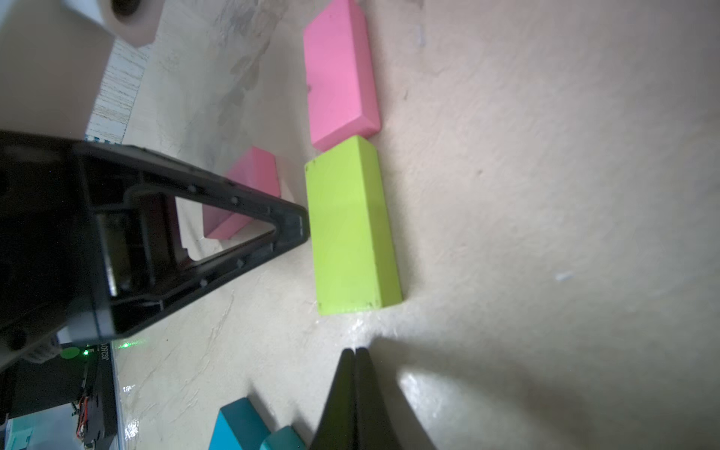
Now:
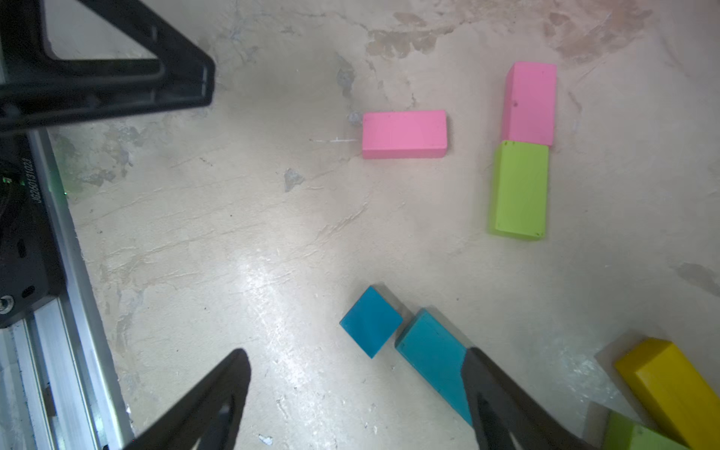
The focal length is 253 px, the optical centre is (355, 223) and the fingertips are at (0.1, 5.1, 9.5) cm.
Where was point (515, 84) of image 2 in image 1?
[307, 60]
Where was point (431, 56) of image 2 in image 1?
[257, 88]
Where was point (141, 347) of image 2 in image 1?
out of view
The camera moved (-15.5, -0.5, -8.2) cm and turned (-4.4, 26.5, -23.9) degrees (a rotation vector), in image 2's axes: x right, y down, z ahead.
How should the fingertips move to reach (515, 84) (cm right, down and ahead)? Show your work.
In image 1: (307, 60)
Lens distortion: small
Corrected for the turn = (307, 60) rotated by (4.4, -26.5, 23.9) degrees = (260, -31)
Disparity in x = 260 - 515 = -255 px
Pixels from centre = 260 - 355 = -95 px
Depth = (focal length * move right - pixels from centre * move ahead) / disparity = (253 * (-15.5) - (-95) * (-8.2)) / (-255) = (-3921.5 - 779) / (-255) = -4700.5 / (-255) = 18.4 cm
Right of the camera ~ 11.7 cm
Down from the camera ~ -9.4 cm
Offset = (right, down, depth) - fingertips = (11.7, -9.4, 18.4) - (0.1, 5.1, 9.5) = (11.6, -14.5, 8.9) cm
Between the fingers? no
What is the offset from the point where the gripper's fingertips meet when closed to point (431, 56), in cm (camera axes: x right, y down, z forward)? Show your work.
In image 1: (257, 88)
Lens distortion: small
Corrected for the turn = (257, 88) rotated by (4.4, -26.5, 23.9) degrees = (177, -53)
Disparity in x = 177 - 431 = -254 px
Pixels from centre = 177 - 355 = -178 px
Depth = (focal length * move right - pixels from centre * move ahead) / disparity = (253 * (-15.5) - (-178) * (-8.2)) / (-254) = (-3921.5 - 1459.6) / (-254) = -5381.1 / (-254) = 21.2 cm
Right of the camera ~ 6.3 cm
Down from the camera ~ -13.1 cm
Offset = (right, down, depth) - fingertips = (6.3, -13.1, 21.2) - (0.1, 5.1, 9.5) = (6.2, -18.2, 11.7) cm
Between the fingers? no
